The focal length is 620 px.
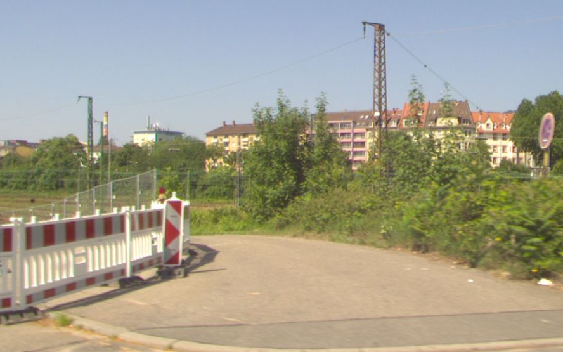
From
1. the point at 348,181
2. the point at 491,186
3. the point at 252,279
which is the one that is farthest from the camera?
the point at 348,181

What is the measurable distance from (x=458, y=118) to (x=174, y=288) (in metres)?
10.8

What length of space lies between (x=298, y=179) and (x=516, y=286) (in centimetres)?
1582

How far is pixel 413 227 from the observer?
39.8 feet

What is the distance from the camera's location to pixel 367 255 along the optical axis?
492 inches

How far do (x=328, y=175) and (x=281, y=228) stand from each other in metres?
2.83

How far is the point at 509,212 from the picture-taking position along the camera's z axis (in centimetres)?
925

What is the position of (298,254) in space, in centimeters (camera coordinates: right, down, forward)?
(38, 156, 1303)

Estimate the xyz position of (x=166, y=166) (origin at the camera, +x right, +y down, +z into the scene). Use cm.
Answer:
(-647, -54, 3729)

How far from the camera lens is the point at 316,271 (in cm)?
1036

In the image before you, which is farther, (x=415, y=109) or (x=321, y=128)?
(x=321, y=128)

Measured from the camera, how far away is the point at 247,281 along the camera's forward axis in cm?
927

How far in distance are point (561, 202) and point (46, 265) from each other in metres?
8.88

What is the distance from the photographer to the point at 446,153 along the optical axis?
1698 centimetres

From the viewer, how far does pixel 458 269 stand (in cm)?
1005

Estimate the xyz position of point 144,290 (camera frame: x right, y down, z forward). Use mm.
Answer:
(-1826, 1497, 8835)

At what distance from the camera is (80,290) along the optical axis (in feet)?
28.8

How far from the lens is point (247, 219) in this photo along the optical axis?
25.7m

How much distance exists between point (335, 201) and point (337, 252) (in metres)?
5.49

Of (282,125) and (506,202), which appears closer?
(506,202)

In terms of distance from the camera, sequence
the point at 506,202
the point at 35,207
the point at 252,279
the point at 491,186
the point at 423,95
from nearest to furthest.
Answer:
1. the point at 252,279
2. the point at 506,202
3. the point at 491,186
4. the point at 423,95
5. the point at 35,207

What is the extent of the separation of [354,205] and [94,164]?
60.9m

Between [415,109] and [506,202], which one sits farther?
[415,109]
